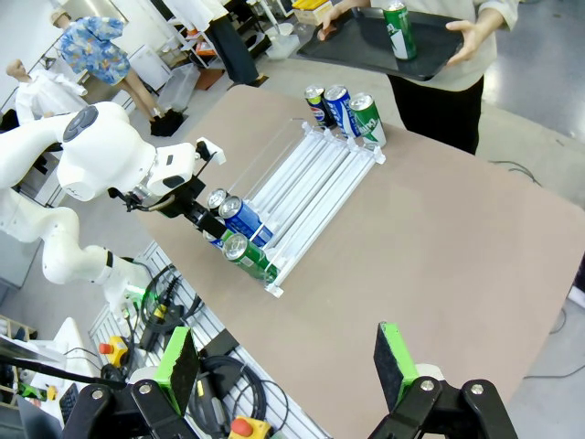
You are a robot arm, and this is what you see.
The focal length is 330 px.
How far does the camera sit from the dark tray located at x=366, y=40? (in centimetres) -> Roughly 71.4 centimetres from the viewpoint.
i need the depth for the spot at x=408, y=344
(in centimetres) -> It's roughly 51.2 centimetres from the lens.
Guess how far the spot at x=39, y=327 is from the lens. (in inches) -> 110.0 inches, roughly.
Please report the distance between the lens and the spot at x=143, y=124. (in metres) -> It's about 3.475 metres away.
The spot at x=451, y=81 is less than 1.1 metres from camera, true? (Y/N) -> Y
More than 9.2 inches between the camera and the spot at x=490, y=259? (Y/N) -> Y
